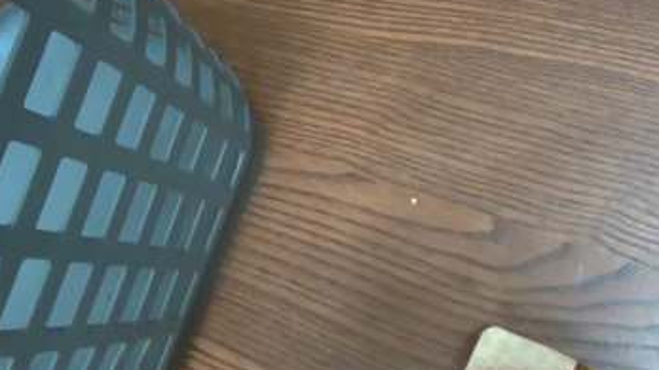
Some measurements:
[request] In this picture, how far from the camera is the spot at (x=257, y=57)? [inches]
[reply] 15.4 inches
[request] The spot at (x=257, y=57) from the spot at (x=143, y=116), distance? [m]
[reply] 0.162 metres
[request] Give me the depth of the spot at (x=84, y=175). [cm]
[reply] 21.9 centimetres
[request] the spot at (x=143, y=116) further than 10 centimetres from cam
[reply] Yes
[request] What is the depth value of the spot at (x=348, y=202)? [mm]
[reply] 352 millimetres
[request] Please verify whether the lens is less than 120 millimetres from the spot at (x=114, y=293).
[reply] No
